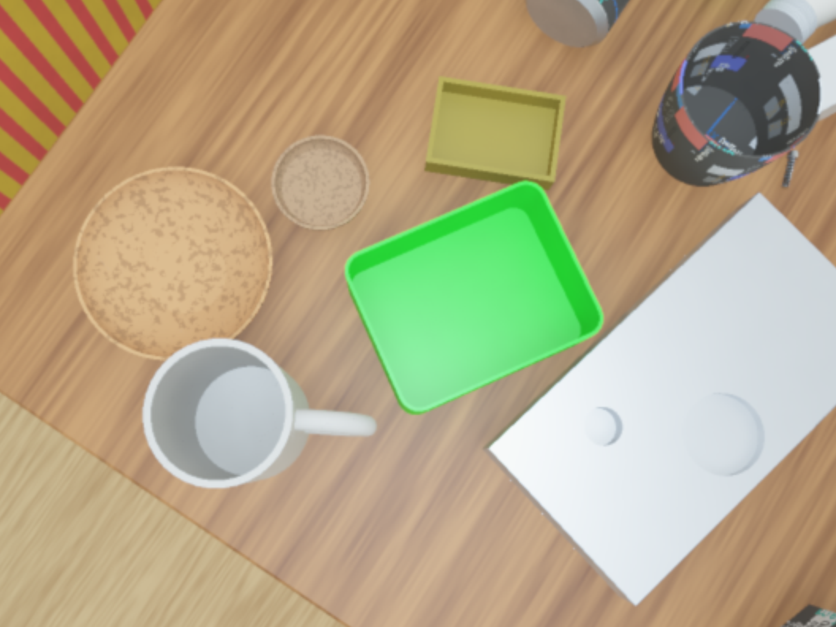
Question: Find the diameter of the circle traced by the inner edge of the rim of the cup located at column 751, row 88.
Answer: around 7.0 centimeters

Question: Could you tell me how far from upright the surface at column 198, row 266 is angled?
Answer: around 90°

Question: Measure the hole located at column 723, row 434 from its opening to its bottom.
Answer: around 0.8 centimeters

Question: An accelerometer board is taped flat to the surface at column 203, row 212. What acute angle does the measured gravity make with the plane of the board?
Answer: around 55°

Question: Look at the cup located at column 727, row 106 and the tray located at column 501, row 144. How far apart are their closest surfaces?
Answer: around 5.0 centimeters

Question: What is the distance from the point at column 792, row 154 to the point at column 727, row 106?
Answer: around 4.6 centimeters

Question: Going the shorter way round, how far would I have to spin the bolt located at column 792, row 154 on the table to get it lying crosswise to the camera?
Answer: around 74°

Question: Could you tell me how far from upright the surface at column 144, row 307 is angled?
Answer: around 60°

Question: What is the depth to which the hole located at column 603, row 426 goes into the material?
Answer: around 1.3 centimeters

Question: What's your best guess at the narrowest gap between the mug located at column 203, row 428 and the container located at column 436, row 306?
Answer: around 1.7 centimeters

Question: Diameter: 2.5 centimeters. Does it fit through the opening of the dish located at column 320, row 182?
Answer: yes

